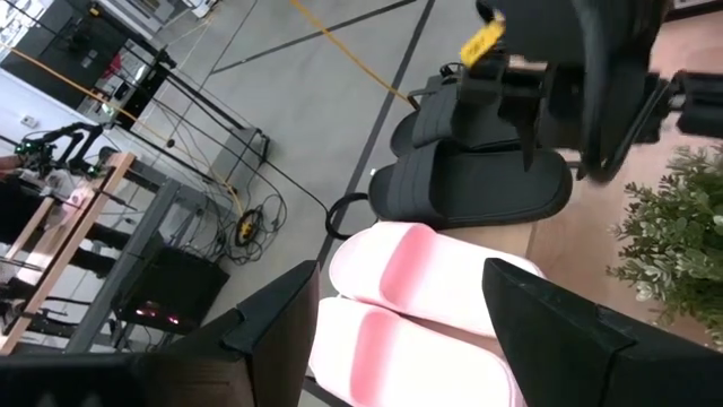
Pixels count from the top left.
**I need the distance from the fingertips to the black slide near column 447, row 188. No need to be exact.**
Approx. 32 centimetres

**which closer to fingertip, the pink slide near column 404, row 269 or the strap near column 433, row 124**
The pink slide

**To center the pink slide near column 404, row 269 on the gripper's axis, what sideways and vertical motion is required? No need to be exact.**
Right 3 centimetres; down 13 centimetres

